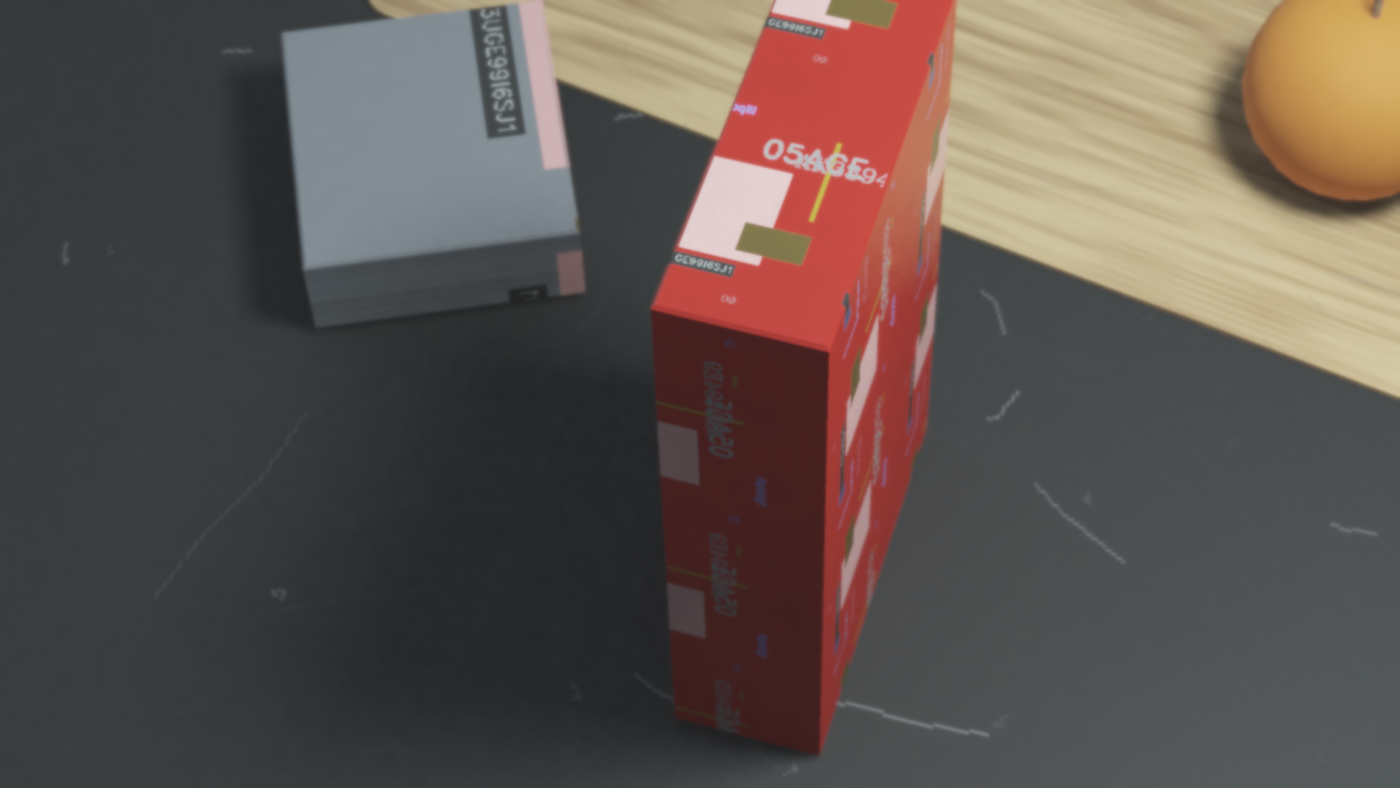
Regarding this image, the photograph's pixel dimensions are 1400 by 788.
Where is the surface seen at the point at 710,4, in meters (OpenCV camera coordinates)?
(0.003, -0.110, 0.852)

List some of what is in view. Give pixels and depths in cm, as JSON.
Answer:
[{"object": "box", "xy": [800, 358], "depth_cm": 58.4}]

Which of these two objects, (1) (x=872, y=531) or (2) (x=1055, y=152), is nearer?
(1) (x=872, y=531)

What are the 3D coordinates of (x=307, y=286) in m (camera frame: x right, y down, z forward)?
(-0.101, -0.028, 0.774)

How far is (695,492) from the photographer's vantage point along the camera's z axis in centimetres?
63.6

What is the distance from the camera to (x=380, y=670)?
733 mm

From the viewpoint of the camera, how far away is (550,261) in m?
0.78

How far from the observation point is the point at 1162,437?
767 mm

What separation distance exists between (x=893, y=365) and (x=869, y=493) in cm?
3.2

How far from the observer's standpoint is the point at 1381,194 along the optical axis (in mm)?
787

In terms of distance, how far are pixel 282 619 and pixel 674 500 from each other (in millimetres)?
143

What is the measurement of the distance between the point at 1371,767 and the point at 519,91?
281mm

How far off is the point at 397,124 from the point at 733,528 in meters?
0.20

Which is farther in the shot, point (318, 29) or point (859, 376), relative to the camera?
point (318, 29)

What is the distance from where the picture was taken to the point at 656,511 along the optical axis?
2.484ft

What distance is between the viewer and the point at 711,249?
59.3 cm

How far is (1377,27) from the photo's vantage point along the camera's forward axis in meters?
0.77

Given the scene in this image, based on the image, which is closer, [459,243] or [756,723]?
[756,723]
